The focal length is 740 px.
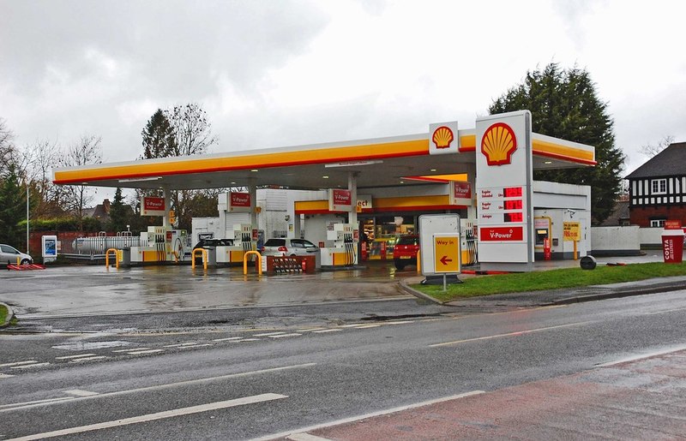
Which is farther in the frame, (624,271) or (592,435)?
(624,271)

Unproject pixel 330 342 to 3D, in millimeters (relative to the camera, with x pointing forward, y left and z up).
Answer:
(11852, 199, -1967)

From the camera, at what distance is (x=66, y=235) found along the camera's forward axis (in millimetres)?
55344

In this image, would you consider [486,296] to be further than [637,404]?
Yes

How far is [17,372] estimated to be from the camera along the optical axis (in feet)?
32.7

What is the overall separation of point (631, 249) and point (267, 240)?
956 inches

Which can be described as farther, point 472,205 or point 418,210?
point 418,210

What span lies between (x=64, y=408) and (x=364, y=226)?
1628 inches

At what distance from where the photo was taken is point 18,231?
174ft

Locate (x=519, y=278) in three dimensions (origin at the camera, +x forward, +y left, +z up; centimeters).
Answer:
(2289, -546, -181)

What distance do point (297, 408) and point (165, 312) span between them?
37.0 feet

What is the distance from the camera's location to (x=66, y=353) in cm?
1173

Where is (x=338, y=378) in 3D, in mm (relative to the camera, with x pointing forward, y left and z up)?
(8617, 55, -1840)

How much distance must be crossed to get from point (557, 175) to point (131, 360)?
5610cm

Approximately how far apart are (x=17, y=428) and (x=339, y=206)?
2977cm

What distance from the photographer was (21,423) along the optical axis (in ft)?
22.4

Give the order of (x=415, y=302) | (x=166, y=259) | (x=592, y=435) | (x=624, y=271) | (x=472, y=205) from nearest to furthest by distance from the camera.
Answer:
(x=592, y=435)
(x=415, y=302)
(x=624, y=271)
(x=472, y=205)
(x=166, y=259)

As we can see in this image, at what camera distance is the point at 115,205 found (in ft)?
234

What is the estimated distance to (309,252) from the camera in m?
38.6

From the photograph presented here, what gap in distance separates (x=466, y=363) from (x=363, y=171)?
30.3m

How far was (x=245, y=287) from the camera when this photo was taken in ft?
81.3

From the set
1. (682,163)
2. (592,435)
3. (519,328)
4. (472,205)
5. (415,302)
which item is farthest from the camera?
(682,163)

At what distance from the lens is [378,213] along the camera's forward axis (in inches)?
1870
